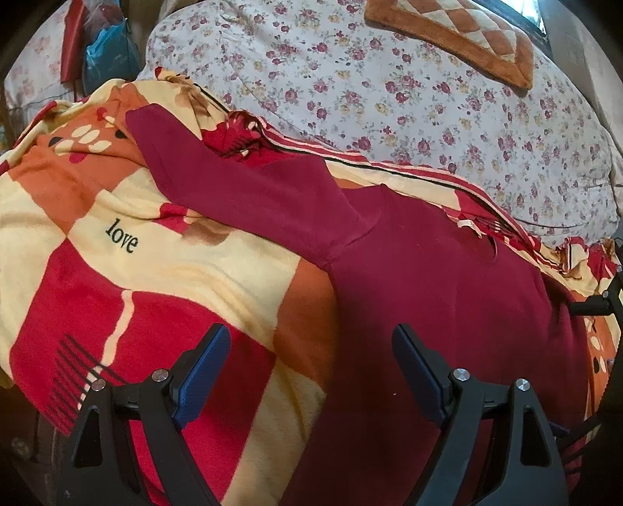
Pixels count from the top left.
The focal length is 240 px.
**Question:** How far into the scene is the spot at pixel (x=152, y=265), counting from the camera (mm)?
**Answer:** 179 mm

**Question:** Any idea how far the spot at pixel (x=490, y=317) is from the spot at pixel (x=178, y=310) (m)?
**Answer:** 0.272 m

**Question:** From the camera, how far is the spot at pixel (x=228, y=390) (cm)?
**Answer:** 12.5 cm

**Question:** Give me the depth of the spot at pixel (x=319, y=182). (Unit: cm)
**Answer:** 24.1 cm

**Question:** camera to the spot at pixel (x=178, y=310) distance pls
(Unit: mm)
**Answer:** 147 mm

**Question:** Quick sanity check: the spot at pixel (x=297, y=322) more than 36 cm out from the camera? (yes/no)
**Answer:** No

